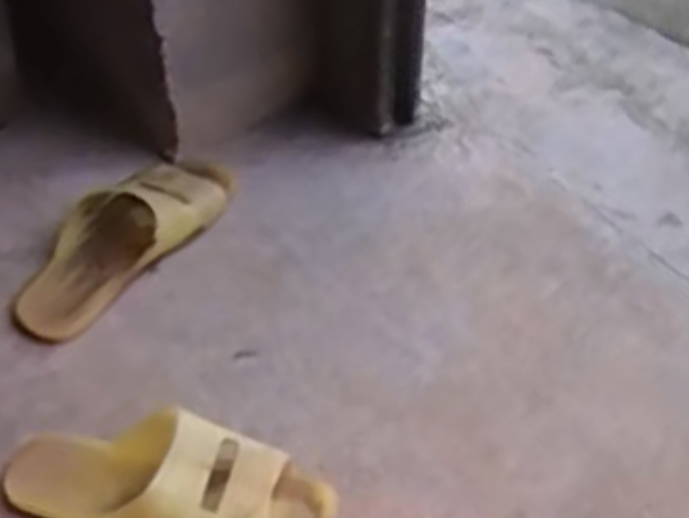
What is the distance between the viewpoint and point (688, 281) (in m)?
1.010

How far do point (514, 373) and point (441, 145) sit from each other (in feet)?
0.908

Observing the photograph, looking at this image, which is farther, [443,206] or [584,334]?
[443,206]

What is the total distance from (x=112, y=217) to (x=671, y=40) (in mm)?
668

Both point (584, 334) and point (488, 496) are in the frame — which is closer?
point (488, 496)

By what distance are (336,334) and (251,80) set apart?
262 mm

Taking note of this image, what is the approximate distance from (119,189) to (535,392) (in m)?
0.407

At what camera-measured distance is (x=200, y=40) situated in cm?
100.4

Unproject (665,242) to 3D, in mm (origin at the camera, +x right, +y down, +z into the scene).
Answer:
(289, -15, 1042)

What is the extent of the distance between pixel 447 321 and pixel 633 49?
0.474m

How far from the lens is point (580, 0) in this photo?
1345 millimetres

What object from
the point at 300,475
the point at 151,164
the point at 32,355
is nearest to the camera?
the point at 300,475

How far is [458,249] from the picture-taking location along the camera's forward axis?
1.026 meters

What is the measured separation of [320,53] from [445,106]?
15.6cm

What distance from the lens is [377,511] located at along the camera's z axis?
0.849 m

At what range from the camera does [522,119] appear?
1.153 m

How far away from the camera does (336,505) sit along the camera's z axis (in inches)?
33.03

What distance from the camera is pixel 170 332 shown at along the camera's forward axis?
0.953 meters

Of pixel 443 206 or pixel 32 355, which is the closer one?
pixel 32 355

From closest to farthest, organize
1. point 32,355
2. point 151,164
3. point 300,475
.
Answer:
point 300,475
point 32,355
point 151,164

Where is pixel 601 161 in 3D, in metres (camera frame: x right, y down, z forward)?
(0.247, -0.094, 1.117)

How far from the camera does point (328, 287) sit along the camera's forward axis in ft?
3.298

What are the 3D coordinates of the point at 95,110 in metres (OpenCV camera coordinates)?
(-0.243, -0.145, 1.109)
